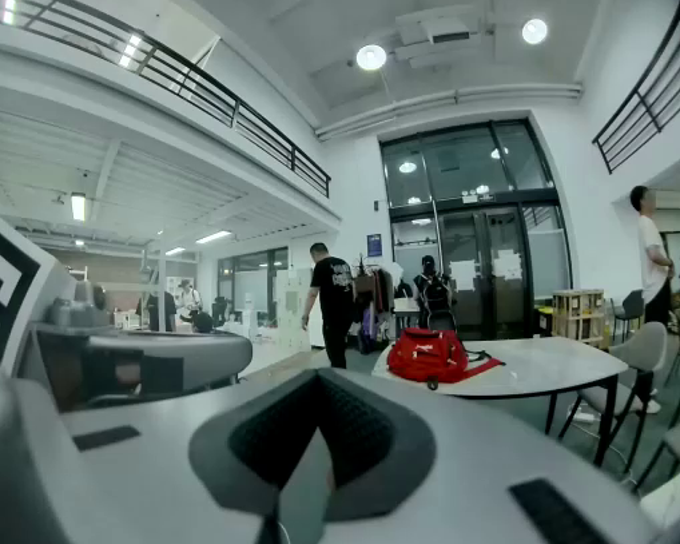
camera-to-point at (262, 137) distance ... 2.61 meters
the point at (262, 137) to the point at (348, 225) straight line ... 2.32 meters
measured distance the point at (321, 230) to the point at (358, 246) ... 0.91 meters
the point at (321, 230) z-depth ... 4.28 meters
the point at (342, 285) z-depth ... 1.91 meters
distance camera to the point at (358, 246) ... 4.01 meters
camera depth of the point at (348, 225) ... 4.15 meters
